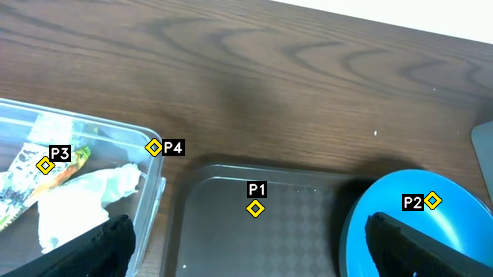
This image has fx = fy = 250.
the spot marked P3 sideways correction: 0.178 m to the left
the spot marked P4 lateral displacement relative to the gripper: 0.070 m to the left
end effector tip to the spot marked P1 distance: 0.192 m
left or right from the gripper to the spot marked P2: Right
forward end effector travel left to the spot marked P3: 0.115 m
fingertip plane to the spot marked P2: 0.171 m
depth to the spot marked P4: 0.188 m
